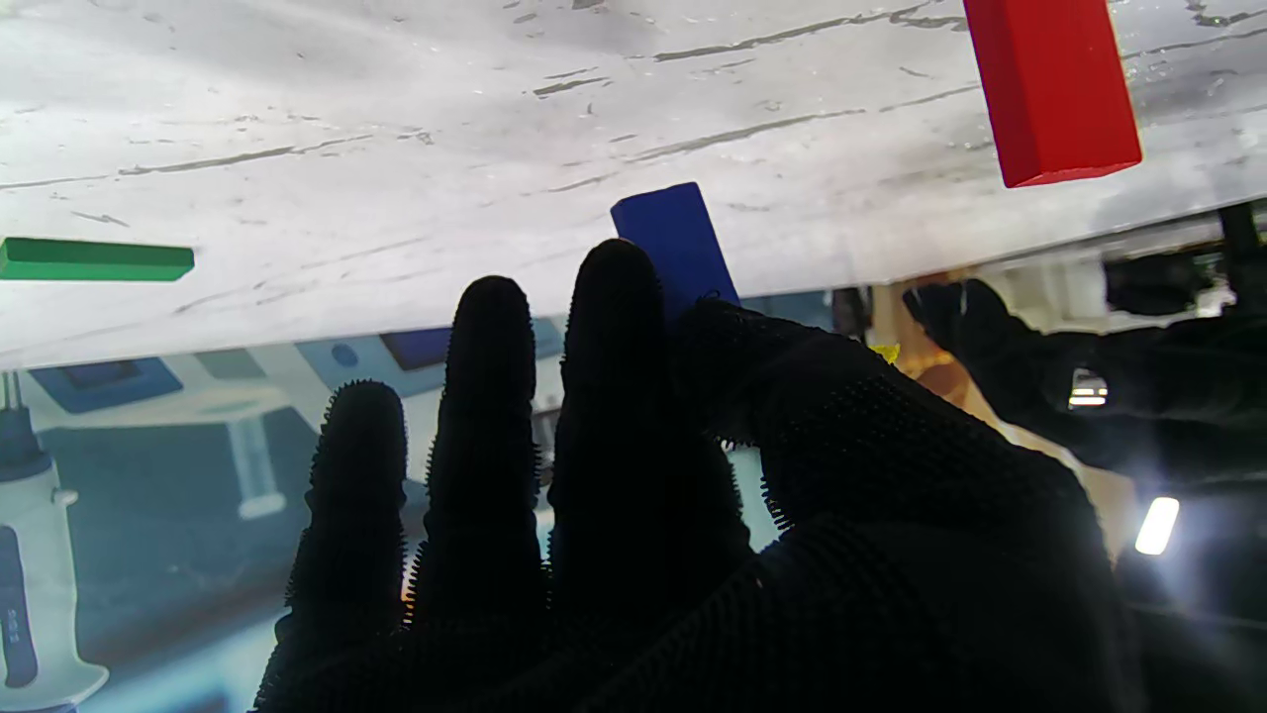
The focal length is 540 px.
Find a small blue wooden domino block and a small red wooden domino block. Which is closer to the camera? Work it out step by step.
Small blue wooden domino block: pixel (661, 221), depth ≈ 11.3 cm
Small red wooden domino block: pixel (1053, 80), depth ≈ 8.0 cm
Compare the depths: 8.0 < 11.3
Answer: small red wooden domino block
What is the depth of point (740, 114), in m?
0.15
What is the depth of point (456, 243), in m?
0.22
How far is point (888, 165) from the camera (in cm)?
21.9
